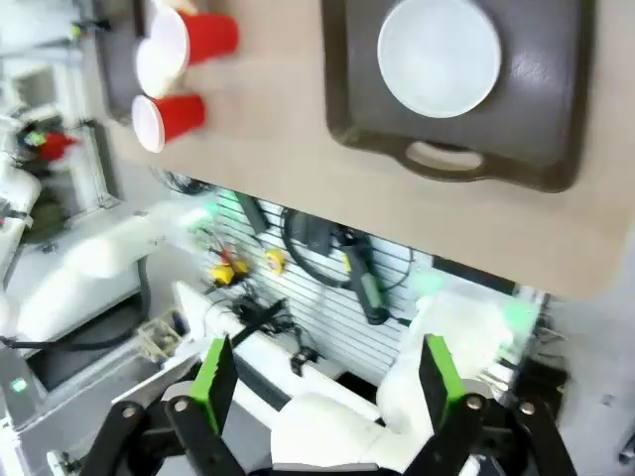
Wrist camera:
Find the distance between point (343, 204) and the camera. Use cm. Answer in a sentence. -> The depth is 49.6 cm.
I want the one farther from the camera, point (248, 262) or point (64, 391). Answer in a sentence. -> I'd go with point (64, 391).
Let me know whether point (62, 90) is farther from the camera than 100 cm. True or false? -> true
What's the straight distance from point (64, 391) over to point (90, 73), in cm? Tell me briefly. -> roughly 400.8 cm
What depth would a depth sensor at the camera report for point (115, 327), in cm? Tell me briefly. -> About 444.7 cm.
